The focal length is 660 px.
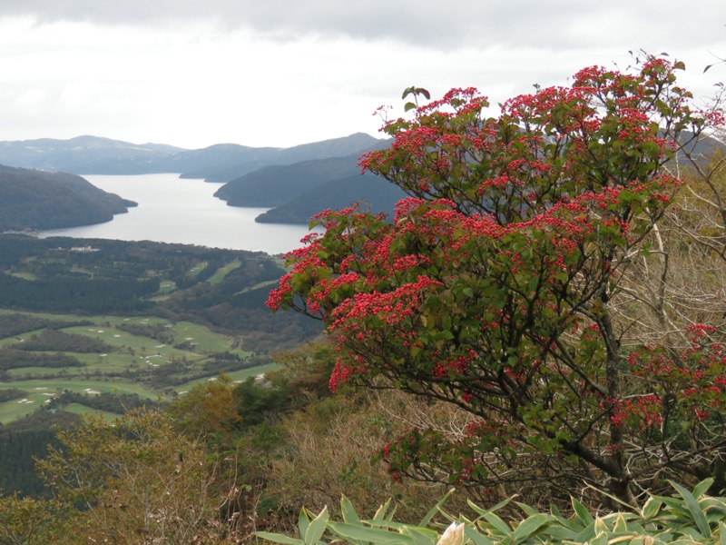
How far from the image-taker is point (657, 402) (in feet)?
15.6

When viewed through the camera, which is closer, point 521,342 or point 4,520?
point 521,342

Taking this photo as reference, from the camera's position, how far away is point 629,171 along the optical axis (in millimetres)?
4590

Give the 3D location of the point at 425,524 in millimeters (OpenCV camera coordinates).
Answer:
(248, 1005, 2643)

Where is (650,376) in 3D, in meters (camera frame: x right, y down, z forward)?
(2.17, 0.78, 5.00)

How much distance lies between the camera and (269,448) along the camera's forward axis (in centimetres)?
1900

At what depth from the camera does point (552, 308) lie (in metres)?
4.31

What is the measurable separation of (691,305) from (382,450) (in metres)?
7.22

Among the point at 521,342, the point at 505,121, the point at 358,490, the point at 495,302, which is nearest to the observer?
the point at 495,302

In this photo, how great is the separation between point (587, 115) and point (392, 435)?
6.15 metres

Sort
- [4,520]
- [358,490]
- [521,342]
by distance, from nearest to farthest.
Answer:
[521,342] < [358,490] < [4,520]

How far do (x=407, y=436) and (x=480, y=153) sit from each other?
2154 millimetres

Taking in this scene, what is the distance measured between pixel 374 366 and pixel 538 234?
1283 mm

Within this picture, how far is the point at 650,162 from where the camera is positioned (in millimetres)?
4590

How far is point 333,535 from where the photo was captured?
10.4 ft

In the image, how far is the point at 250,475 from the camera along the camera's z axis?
16.9 meters

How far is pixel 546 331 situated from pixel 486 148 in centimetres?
158

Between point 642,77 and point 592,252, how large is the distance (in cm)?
191

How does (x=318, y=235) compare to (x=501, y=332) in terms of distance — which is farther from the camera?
(x=318, y=235)

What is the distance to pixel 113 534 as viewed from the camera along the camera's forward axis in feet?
28.3

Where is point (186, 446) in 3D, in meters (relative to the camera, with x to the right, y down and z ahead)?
(-3.44, 3.39, 12.91)

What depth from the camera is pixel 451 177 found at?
16.4ft

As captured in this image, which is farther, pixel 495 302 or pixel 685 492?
pixel 495 302
